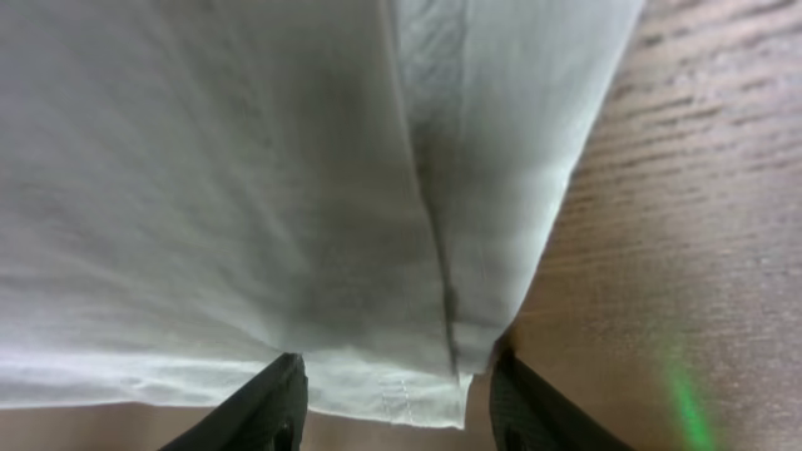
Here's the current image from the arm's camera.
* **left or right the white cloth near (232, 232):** left
